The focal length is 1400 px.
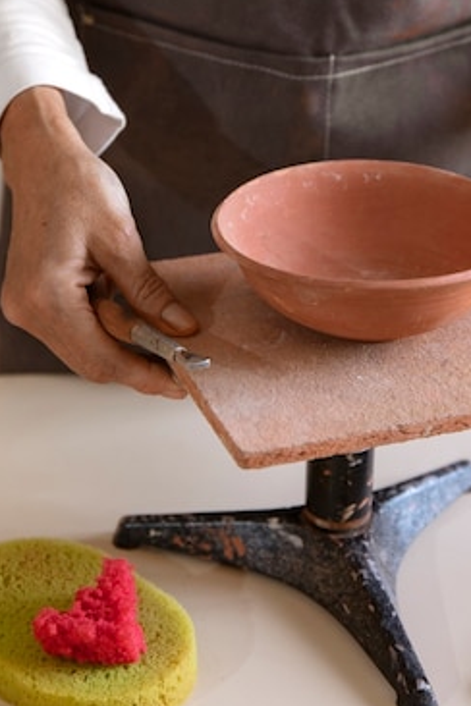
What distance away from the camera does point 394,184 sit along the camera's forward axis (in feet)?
3.08

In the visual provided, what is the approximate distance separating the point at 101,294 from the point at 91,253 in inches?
1.3

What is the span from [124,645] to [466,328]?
283mm

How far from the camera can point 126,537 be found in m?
0.97

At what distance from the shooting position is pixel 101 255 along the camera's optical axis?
2.98ft

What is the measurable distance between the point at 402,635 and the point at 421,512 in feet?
0.47

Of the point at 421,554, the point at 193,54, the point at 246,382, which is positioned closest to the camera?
the point at 246,382

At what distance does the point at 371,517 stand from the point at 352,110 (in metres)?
0.41

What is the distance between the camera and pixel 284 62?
1184 millimetres

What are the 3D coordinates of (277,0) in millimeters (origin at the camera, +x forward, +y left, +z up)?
(1165, -35, 298)

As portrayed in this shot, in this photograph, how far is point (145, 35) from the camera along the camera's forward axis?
1217 millimetres

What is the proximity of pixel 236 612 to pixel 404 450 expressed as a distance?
24 cm

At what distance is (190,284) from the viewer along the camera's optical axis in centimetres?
93

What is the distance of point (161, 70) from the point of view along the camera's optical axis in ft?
4.02

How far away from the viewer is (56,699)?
0.80 meters

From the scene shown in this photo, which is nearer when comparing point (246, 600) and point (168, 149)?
point (246, 600)

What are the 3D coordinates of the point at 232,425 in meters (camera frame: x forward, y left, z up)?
(0.78, 0.00, -0.04)

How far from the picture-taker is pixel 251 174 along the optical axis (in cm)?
124

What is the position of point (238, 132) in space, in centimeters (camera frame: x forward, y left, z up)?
(123, 0, 19)

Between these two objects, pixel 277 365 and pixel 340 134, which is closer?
pixel 277 365

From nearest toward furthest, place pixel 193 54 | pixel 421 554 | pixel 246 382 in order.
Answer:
pixel 246 382
pixel 421 554
pixel 193 54

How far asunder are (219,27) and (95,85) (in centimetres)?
19
